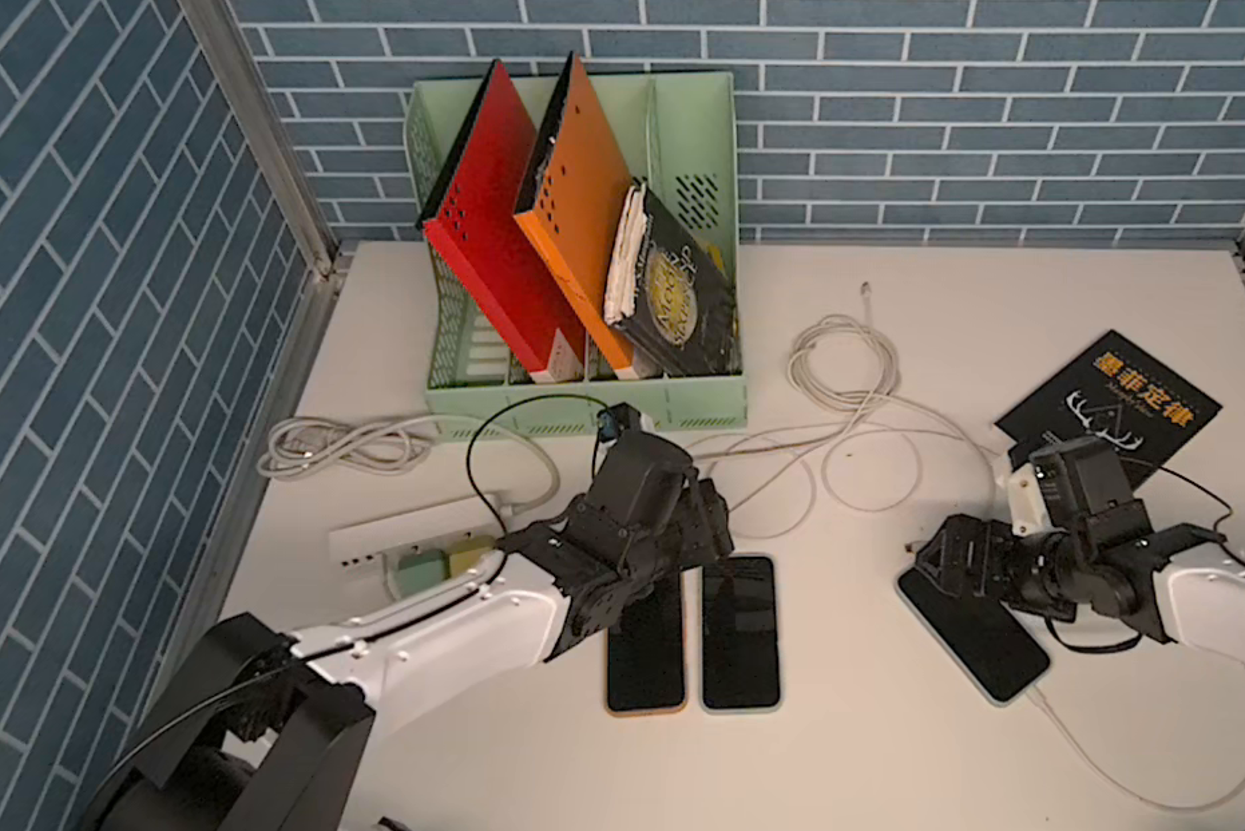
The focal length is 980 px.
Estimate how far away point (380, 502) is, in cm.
99.7
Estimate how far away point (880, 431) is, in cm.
105.8
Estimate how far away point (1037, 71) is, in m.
1.072
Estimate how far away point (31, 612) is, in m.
0.766
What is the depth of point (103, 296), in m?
0.850
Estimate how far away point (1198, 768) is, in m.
0.848
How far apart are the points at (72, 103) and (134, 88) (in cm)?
8.7
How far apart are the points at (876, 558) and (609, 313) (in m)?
0.348
